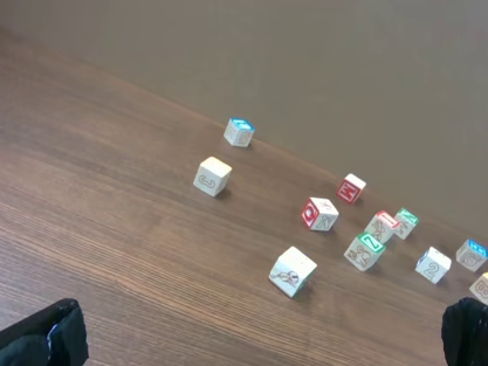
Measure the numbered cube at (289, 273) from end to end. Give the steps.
True size ≈ 3.8 cm
Edges: (279, 287), (304, 255)
Size in pixels = √((304 − 279)² + (287 − 255)²) = 41 px
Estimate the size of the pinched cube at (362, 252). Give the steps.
True size ≈ 3.9 cm
Edges: (352, 263), (376, 239)
Size in pixels = √((376 − 352)² + (263 − 239)²) = 34 px
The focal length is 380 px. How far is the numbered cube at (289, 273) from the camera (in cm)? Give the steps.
Distance from the camera = focal length × true size ÷ size in pixels = 380 × 3.8 ÷ 41 = 35.2 cm
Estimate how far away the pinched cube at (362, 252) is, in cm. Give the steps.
Distance from the camera = focal length × true size ÷ size in pixels = 380 × 3.9 ÷ 34 = 43.6 cm
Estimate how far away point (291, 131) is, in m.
0.612
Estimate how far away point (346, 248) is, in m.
0.463
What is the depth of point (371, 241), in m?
0.440
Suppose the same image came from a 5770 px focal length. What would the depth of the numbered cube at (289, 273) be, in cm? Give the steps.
Distance from the camera = focal length × true size ÷ size in pixels = 5770 × 3.8 ÷ 41 = 534.8 cm
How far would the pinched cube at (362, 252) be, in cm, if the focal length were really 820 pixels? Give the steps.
Distance from the camera = focal length × true size ÷ size in pixels = 820 × 3.9 ÷ 34 = 94.1 cm
